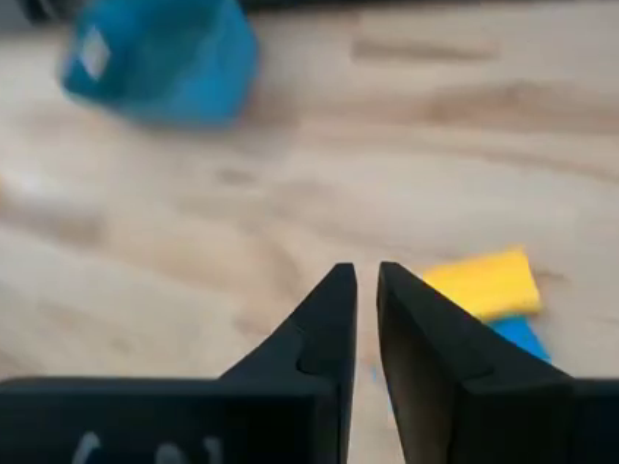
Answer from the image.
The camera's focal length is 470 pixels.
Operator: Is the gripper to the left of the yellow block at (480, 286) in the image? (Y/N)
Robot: Y
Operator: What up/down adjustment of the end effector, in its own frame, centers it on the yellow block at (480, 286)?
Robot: down by 0.059 meters
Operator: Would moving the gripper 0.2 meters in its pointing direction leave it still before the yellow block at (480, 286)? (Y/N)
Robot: N
